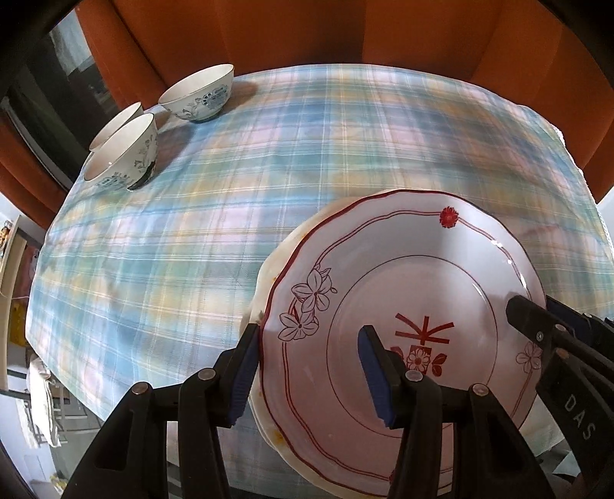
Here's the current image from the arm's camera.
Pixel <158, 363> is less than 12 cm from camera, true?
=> No.
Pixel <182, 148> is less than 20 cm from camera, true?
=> No.
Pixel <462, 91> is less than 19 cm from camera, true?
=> No.
